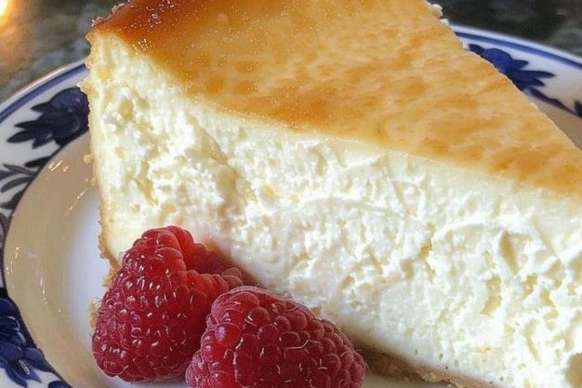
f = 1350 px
[request] The raspberry at pixel <272, 363> from the slice of cheesecake at pixel <363, 166>, distance?
[reply] 3.8 cm
